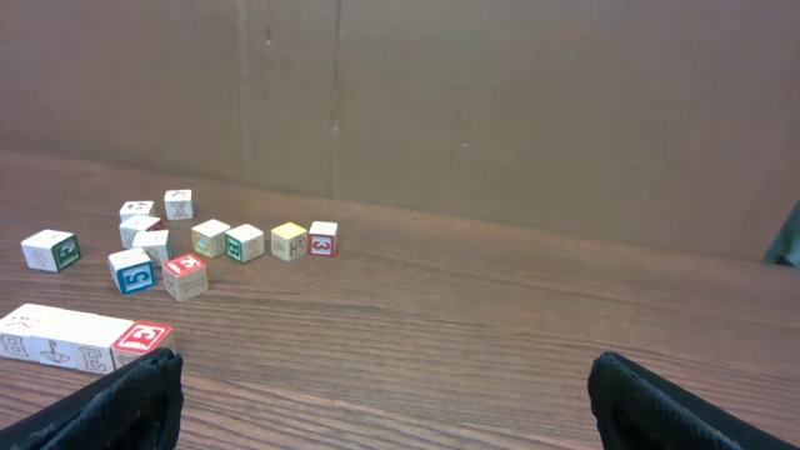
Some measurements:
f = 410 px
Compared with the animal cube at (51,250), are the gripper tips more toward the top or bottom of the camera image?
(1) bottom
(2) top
(1) bottom
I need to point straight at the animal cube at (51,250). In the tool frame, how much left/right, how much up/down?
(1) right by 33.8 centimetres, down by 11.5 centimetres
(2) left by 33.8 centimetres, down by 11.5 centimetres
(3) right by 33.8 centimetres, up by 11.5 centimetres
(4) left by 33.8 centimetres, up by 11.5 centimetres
(2) left by 33.8 centimetres, down by 11.5 centimetres
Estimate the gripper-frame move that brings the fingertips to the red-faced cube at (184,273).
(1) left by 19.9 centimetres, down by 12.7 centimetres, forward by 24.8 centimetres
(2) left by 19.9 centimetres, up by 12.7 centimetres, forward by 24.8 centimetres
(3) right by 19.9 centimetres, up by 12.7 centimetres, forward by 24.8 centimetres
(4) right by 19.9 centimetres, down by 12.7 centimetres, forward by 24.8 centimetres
(1) left by 19.9 centimetres, down by 12.7 centimetres, forward by 24.8 centimetres
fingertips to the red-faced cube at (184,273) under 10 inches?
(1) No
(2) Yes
(1) No
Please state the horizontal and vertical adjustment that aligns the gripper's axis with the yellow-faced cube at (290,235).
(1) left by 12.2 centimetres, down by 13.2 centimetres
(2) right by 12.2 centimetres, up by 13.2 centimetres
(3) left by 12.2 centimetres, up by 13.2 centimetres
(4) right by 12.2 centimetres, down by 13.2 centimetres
(1) left by 12.2 centimetres, down by 13.2 centimetres
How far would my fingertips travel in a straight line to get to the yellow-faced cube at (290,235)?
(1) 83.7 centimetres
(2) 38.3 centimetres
(2) 38.3 centimetres
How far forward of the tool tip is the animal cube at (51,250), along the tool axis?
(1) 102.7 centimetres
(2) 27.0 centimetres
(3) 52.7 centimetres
(2) 27.0 centimetres
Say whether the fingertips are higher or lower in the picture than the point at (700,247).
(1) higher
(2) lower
(2) lower
